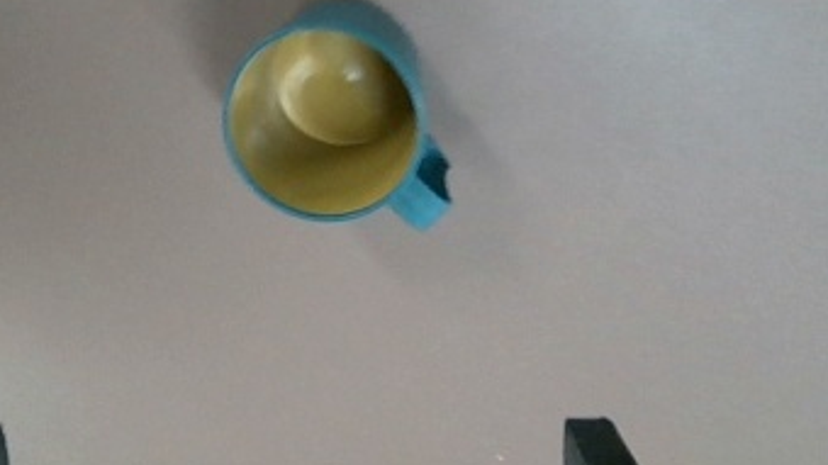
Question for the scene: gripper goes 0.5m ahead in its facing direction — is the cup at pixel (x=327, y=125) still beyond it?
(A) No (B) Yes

(A) No

